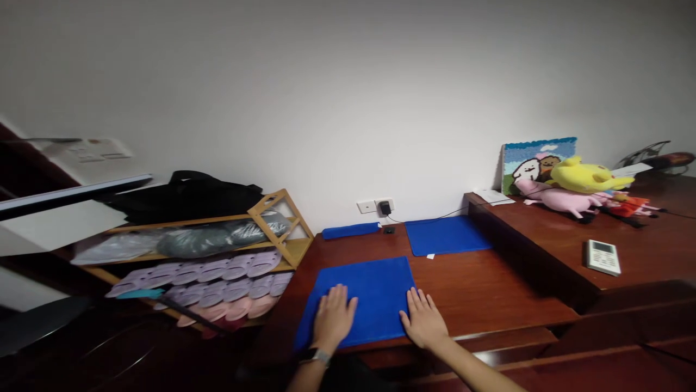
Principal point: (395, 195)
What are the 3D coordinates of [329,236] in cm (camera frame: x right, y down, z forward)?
(-33.6, 28.1, 89.1)

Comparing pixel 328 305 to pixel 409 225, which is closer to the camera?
pixel 328 305

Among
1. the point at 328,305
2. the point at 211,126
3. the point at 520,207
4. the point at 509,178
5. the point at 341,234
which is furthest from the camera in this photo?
the point at 211,126

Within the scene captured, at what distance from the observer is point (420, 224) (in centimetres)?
89.6

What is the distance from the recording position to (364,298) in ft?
1.732

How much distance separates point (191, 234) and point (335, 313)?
2.041ft

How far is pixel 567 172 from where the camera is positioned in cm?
57.1

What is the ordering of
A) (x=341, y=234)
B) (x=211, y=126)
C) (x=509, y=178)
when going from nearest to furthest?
(x=509, y=178)
(x=341, y=234)
(x=211, y=126)

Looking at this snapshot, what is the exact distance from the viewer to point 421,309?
482 millimetres

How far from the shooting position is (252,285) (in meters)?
0.835

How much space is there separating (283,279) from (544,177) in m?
1.383

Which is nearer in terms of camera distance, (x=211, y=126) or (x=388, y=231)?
(x=388, y=231)

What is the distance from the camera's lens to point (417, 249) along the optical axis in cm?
73.7

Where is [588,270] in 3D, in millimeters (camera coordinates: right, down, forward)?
(448, 233, 404)

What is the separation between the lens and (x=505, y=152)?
2.513 feet

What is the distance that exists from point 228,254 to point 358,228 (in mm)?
605

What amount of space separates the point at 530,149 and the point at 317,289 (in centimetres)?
110.1

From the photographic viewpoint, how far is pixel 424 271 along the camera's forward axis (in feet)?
2.067

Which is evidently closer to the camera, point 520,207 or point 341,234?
point 520,207

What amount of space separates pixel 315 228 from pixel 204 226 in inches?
16.18

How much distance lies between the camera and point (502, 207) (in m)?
0.735

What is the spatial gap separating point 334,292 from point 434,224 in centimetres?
55.3

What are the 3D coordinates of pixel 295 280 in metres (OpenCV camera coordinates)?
(-0.375, 0.427, 0.657)
